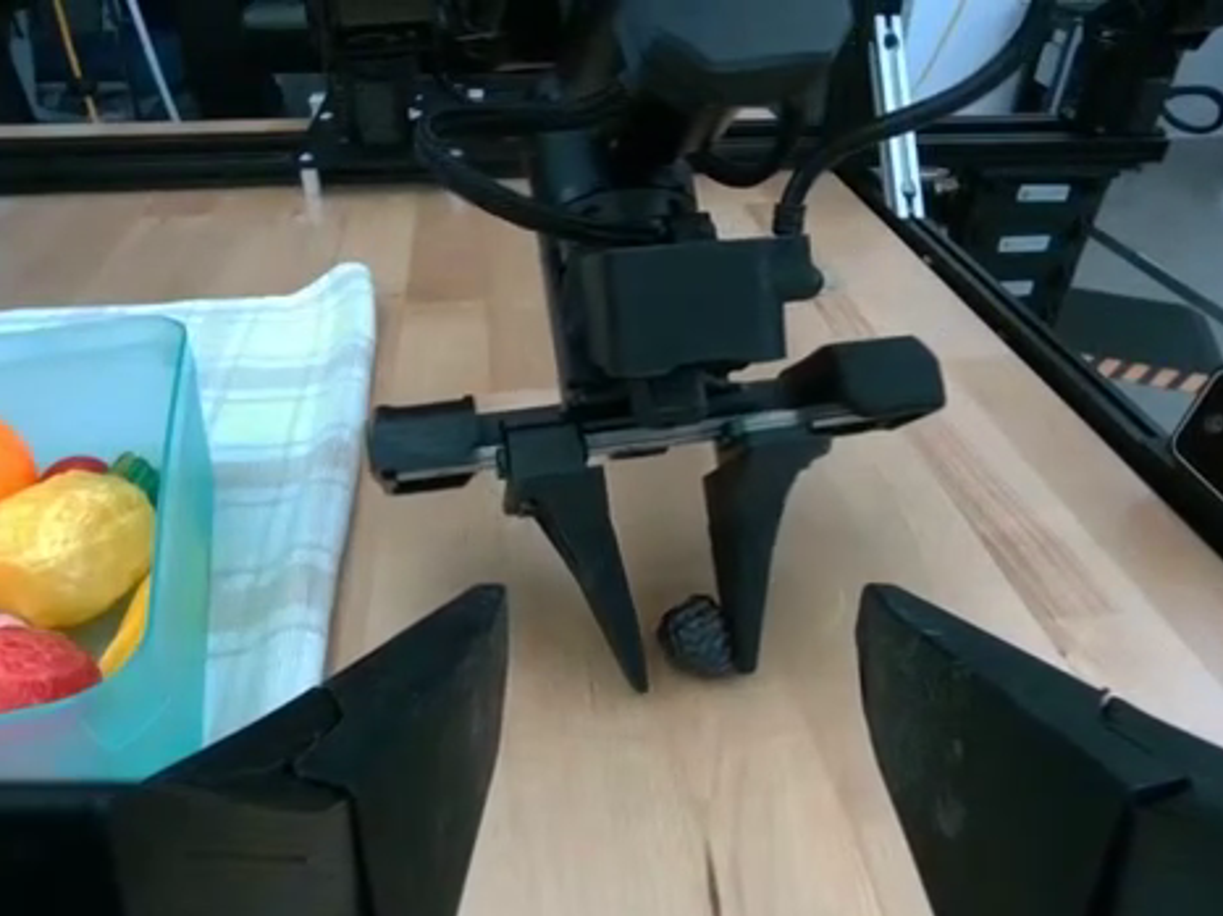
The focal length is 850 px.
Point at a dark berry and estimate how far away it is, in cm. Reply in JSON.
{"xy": [696, 633], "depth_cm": 27.8}
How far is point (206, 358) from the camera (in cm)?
42.6
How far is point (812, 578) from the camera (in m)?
0.318
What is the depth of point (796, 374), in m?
0.299
